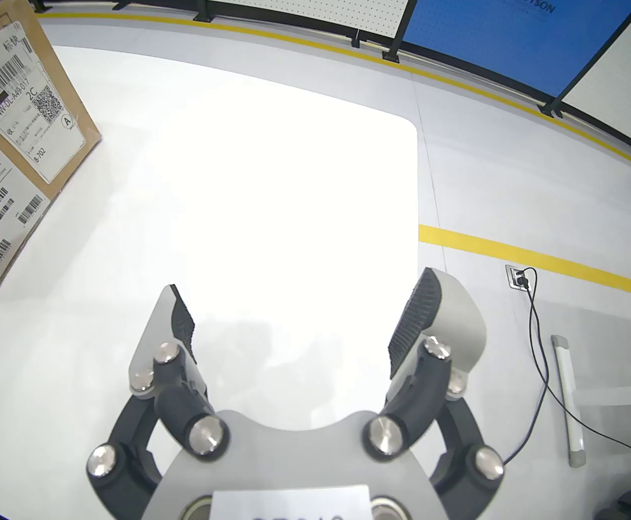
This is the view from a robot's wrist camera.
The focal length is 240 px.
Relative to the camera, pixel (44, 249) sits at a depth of 222 mm.
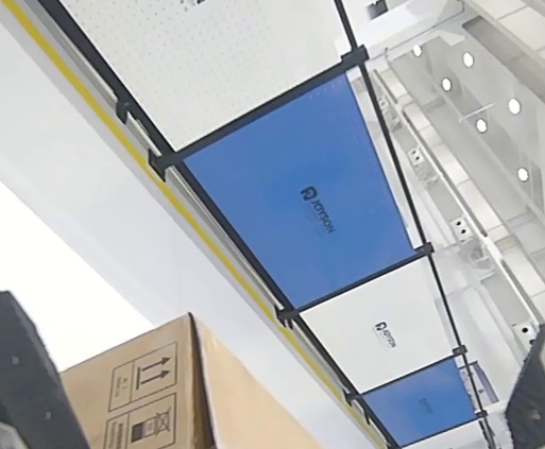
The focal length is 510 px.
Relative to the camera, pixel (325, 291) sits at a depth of 3415 mm.
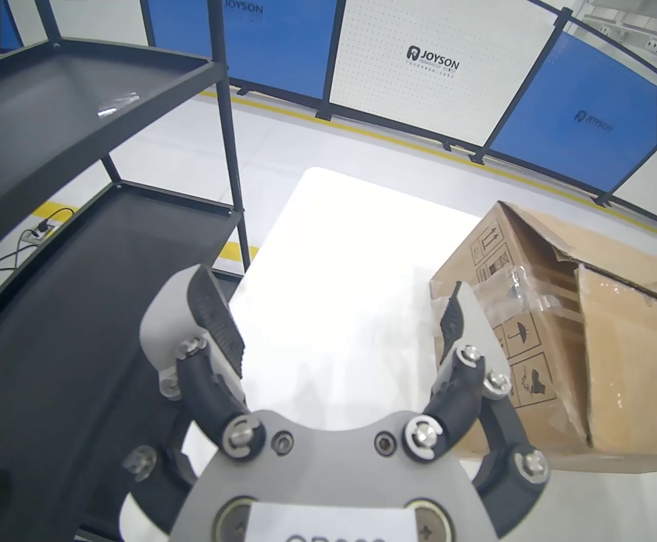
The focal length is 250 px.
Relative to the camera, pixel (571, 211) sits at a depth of 2043 mm.
